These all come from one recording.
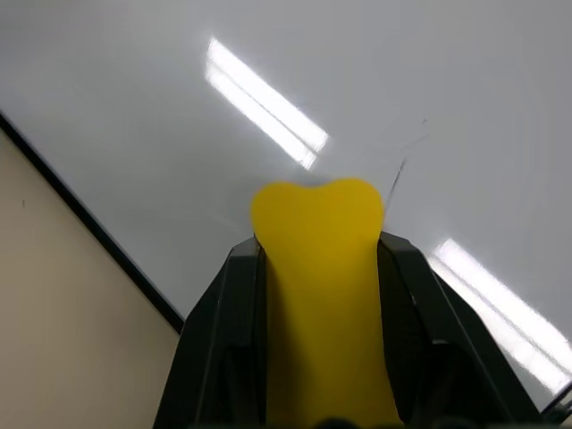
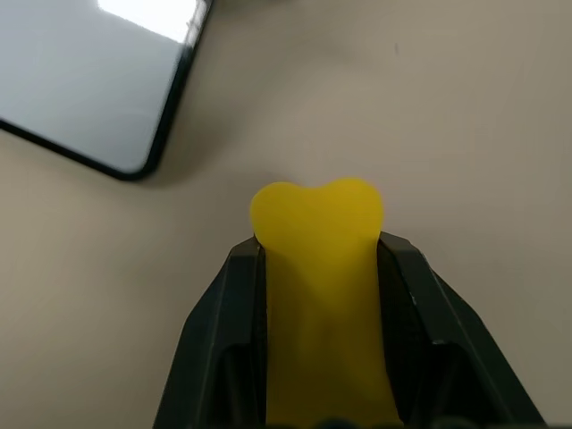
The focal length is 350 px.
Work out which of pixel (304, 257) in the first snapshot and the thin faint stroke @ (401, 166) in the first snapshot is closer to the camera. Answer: pixel (304, 257) in the first snapshot
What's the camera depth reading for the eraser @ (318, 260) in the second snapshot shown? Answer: ~3.3 in
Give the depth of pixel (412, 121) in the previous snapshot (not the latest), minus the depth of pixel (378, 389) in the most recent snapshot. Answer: 1.5 in
